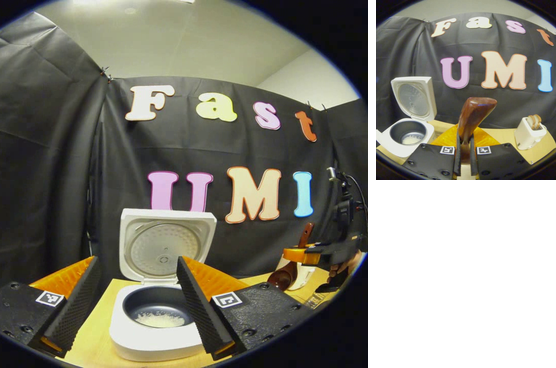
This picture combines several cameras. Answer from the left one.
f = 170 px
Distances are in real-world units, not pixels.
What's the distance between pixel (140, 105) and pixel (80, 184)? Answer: Around 63 centimeters
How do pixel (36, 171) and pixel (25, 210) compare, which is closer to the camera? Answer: Pixel (25, 210)
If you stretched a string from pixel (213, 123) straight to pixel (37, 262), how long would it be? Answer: Around 106 centimeters
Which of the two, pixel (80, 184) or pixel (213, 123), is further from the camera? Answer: Pixel (213, 123)
